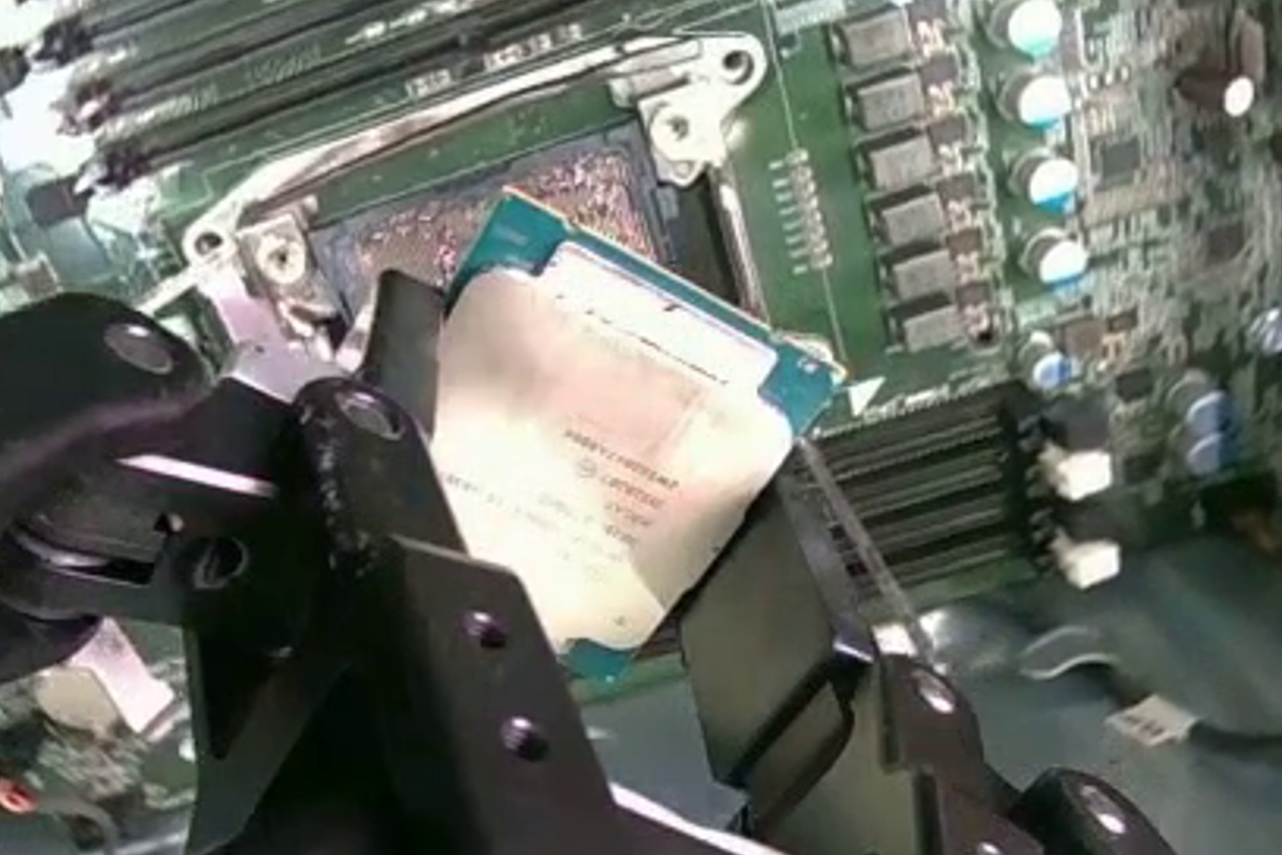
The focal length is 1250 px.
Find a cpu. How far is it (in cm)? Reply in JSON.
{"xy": [608, 476], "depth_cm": 15.1}
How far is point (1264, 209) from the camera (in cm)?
21.7
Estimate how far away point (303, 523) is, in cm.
10.6
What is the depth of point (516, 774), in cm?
7.7
